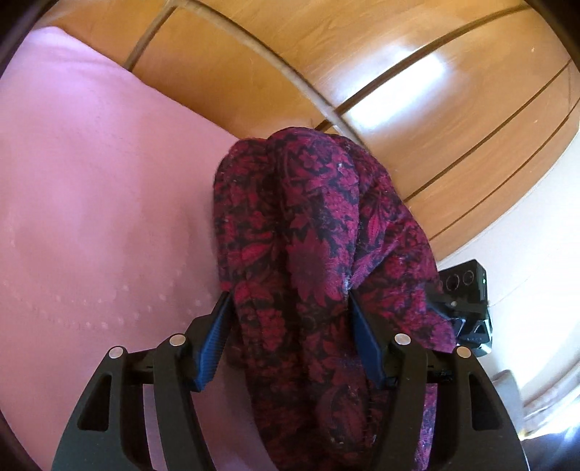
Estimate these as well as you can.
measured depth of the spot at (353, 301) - 10.5 cm
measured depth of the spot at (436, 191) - 61.7 cm
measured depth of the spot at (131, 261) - 10.3 cm
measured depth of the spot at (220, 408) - 9.2 cm
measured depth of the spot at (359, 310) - 9.9 cm
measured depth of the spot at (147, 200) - 13.4 cm
